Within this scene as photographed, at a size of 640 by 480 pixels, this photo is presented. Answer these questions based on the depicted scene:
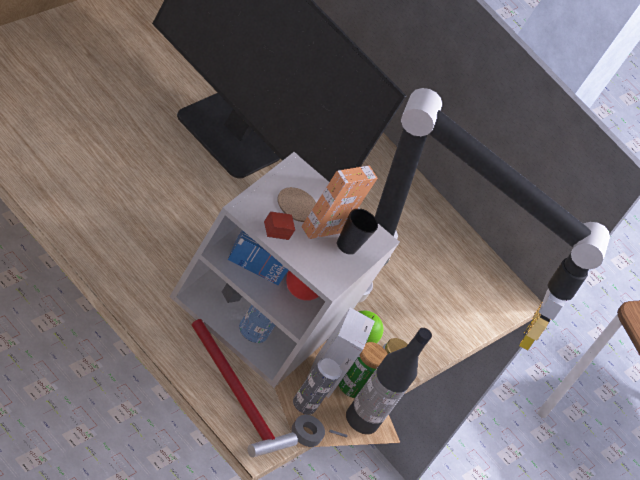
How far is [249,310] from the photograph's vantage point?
4.74 m

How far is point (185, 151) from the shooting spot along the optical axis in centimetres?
507.8

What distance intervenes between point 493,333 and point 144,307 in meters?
0.86

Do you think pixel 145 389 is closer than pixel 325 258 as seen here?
No

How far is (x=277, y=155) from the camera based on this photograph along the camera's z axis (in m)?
5.09

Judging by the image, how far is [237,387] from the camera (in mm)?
4651

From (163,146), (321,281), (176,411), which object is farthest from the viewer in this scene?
(176,411)

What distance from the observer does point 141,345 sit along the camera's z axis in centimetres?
464.6

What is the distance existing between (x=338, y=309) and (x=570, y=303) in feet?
6.20

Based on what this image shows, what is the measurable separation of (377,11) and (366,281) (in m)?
0.84

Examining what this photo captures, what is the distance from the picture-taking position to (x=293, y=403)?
4.71 metres

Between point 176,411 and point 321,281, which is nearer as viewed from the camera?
point 321,281

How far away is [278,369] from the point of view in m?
4.75

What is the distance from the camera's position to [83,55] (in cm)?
514.1

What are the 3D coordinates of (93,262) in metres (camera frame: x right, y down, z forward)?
(-0.472, 0.047, 4.740)

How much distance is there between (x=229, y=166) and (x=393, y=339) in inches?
23.33

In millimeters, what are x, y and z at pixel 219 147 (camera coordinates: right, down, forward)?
(-226, -208, 5119)
